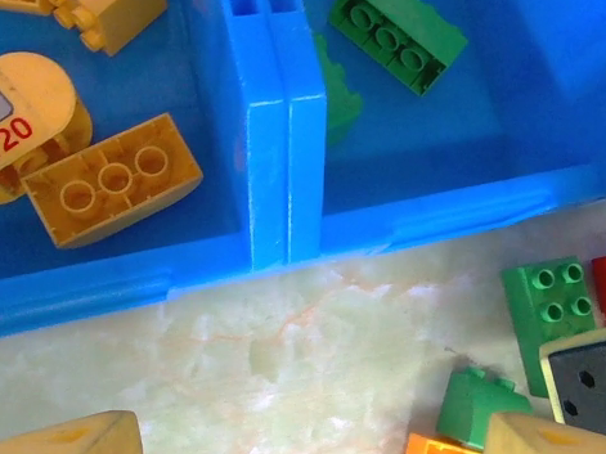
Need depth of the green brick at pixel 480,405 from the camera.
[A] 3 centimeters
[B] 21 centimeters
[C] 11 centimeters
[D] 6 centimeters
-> B
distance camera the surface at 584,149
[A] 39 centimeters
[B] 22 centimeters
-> B
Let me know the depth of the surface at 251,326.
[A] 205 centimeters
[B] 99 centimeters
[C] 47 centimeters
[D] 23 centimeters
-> D
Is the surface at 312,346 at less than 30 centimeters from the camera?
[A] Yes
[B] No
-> A
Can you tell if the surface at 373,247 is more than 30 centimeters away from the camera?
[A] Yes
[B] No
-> B
